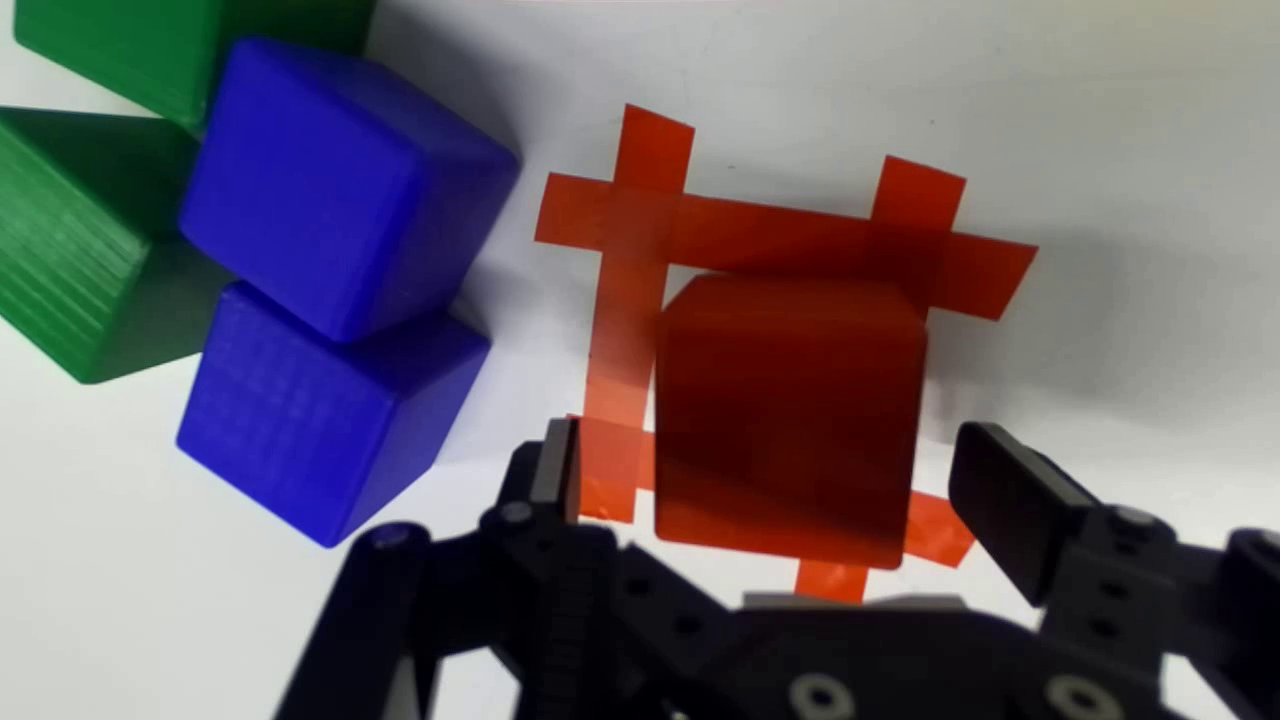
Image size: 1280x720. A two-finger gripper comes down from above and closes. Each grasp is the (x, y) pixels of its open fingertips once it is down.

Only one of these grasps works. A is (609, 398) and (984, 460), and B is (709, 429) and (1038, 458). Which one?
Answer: A

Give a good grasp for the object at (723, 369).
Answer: [[636, 384], [956, 413]]

